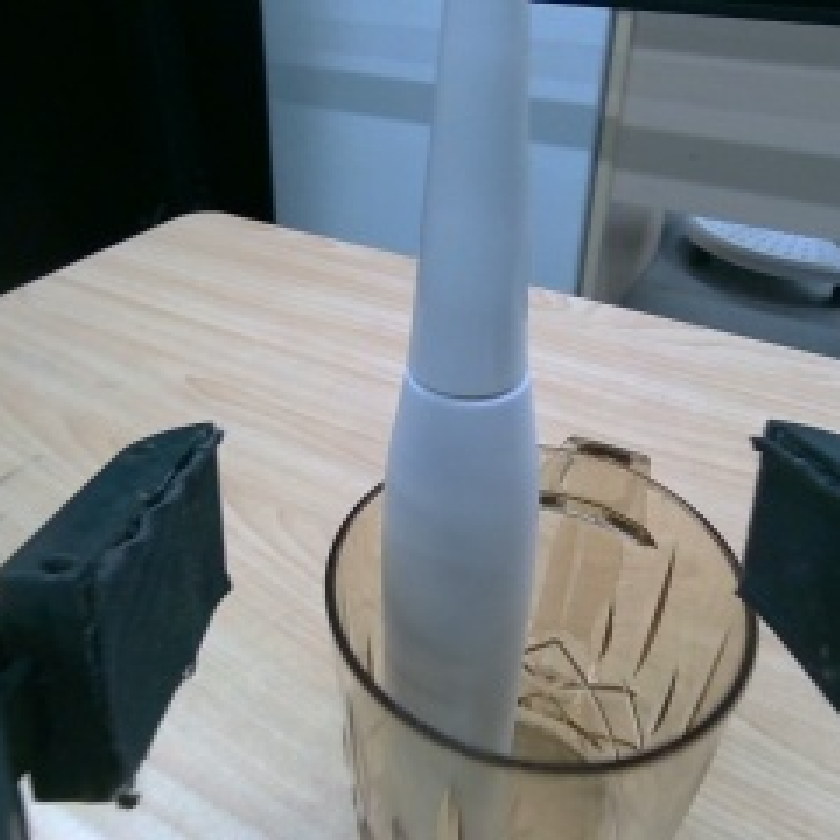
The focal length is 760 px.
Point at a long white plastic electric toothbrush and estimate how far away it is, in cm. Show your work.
Pixel: (463, 460)
Edges: (408, 371), (527, 376)
Span in pixels = sqrt((527 - 408)^2 + (376 - 371)^2) = 119 px
Real span: about 1.6 cm
Depth = focal length * real span / span in pixels = 760 * 1.6 / 119 = 10.2 cm
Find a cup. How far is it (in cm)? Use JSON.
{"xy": [642, 638], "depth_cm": 17.6}
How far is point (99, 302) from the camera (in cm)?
43.9
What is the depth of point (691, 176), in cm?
129.0
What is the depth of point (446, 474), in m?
0.103
